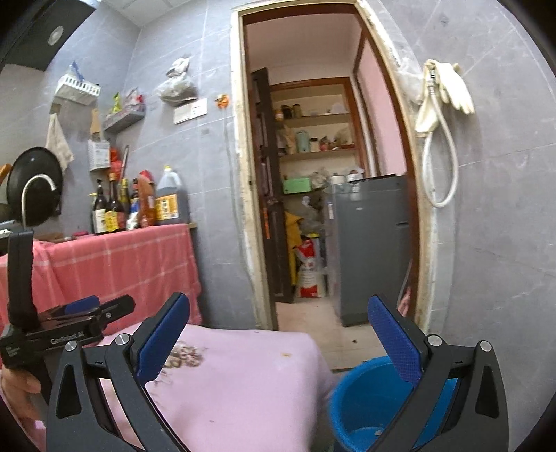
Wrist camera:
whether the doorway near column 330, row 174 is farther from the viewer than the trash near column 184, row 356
Yep.

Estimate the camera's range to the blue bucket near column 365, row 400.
34.3 cm.

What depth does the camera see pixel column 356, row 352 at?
90.7 cm.

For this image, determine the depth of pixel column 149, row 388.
21.4 cm.

